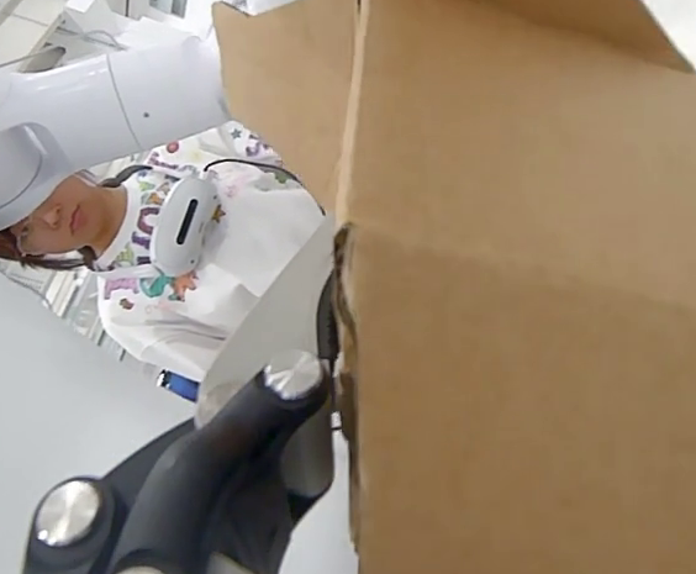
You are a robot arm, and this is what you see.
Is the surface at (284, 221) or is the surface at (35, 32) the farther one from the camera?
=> The surface at (35, 32), I'd say.
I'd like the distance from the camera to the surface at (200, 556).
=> 69 millimeters, roughly.
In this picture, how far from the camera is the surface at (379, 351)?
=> 63 millimeters from the camera.
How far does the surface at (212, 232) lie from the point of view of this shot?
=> That's 932 millimeters.
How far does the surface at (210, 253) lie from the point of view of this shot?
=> The camera is 933 millimeters from the surface at (210, 253).
